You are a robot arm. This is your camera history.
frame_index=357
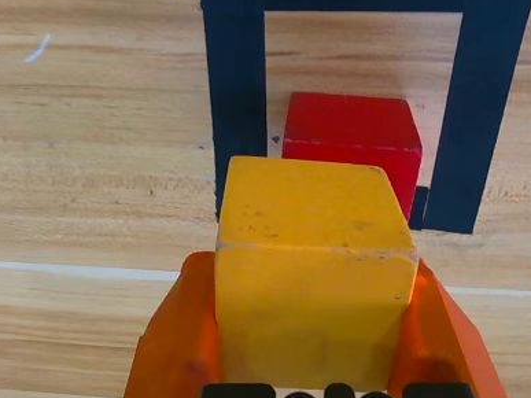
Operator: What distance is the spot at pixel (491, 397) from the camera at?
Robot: about 9.2 cm
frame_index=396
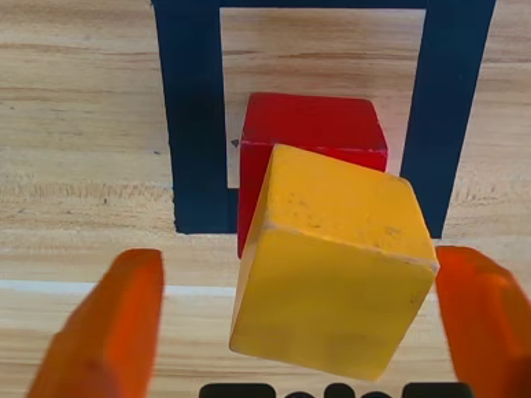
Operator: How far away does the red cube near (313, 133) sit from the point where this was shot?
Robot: about 15.1 cm
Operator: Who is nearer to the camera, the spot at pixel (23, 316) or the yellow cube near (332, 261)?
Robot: the yellow cube near (332, 261)
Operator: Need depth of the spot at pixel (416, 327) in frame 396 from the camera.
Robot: about 22.8 cm
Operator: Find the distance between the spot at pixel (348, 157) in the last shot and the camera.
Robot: about 14.5 cm
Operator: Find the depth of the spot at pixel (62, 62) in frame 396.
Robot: about 17.8 cm
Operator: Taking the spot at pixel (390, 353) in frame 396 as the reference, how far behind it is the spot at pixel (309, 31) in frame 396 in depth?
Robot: about 4.3 cm
